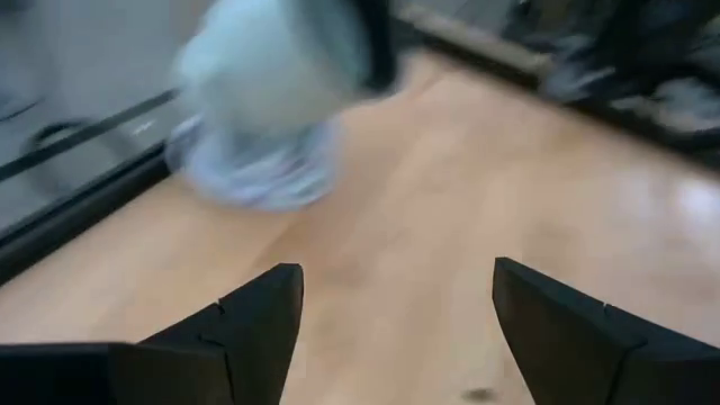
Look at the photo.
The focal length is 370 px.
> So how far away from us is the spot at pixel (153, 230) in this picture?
269 mm
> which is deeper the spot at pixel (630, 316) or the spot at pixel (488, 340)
The spot at pixel (488, 340)
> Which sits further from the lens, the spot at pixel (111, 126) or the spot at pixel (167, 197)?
The spot at pixel (111, 126)
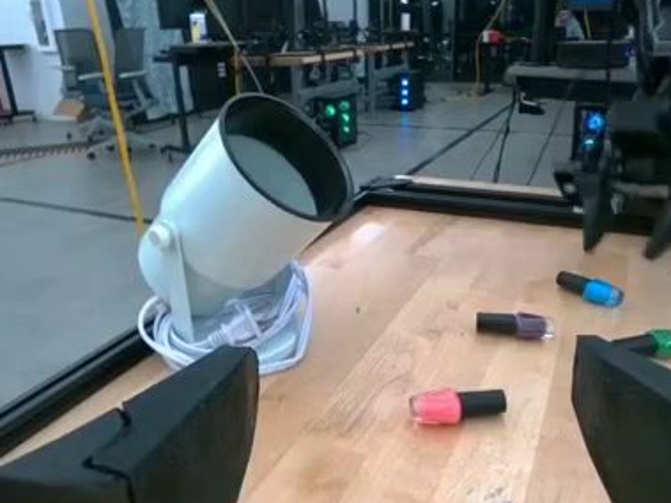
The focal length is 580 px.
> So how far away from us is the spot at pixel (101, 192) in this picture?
3993 mm
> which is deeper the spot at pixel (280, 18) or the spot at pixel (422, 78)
The spot at pixel (422, 78)
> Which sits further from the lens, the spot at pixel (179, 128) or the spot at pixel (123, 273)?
The spot at pixel (179, 128)
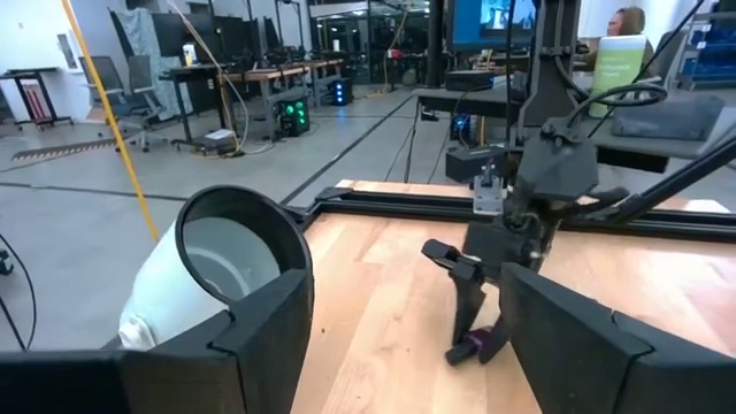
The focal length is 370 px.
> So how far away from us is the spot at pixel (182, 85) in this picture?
4317 mm
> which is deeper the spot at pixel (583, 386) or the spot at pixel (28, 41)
The spot at pixel (28, 41)
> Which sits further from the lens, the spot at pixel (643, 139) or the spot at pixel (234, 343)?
The spot at pixel (643, 139)
